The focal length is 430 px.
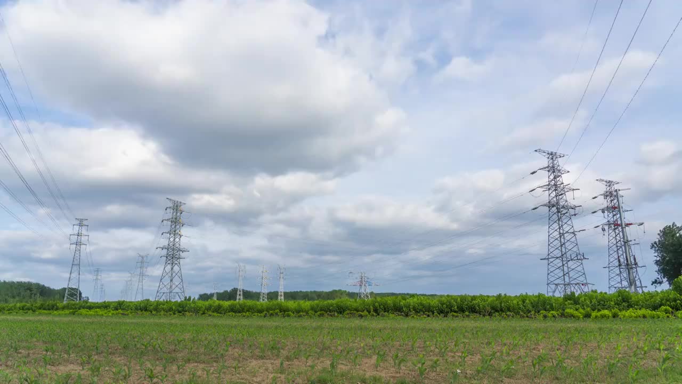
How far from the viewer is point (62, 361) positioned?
11266mm

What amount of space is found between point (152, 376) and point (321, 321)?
1658 cm

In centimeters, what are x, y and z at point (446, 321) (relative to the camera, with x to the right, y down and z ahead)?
(557, 684, 2281)

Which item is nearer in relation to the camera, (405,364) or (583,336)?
(405,364)

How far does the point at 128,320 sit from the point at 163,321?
4456 millimetres

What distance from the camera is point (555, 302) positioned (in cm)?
2456

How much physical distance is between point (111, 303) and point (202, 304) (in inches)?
444

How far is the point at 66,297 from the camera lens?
5353 centimetres

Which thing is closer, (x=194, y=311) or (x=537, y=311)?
(x=537, y=311)

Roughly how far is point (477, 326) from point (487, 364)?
9.50 m

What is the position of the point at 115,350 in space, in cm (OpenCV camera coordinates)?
(-664, 466, 1272)

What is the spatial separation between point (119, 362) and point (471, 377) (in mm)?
8467

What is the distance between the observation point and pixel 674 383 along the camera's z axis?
8438mm

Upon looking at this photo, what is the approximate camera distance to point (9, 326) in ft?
74.7

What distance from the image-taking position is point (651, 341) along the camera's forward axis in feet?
40.2

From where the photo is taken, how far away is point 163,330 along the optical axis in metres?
18.3

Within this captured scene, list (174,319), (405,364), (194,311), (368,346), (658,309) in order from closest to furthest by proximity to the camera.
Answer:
1. (405,364)
2. (368,346)
3. (658,309)
4. (174,319)
5. (194,311)

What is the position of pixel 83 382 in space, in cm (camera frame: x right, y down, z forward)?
(-534, 394, 895)

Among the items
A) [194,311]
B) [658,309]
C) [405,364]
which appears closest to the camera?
[405,364]

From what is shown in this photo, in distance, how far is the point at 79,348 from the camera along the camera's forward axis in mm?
13266

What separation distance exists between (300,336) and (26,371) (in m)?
7.98

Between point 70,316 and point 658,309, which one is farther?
point 70,316

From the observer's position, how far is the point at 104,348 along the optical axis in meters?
13.1
